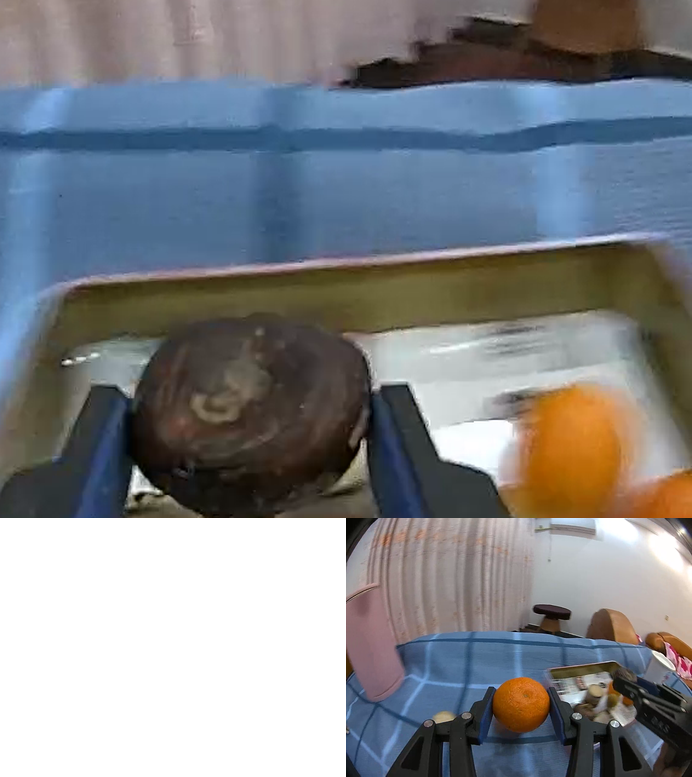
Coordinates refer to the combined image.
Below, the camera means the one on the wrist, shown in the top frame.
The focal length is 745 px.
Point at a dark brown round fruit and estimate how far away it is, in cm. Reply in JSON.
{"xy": [251, 430], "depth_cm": 10.7}
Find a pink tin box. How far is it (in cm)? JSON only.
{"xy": [339, 270], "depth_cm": 22.5}
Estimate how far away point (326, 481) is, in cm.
10.8
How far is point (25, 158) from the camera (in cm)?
30.4
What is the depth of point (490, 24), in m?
2.391
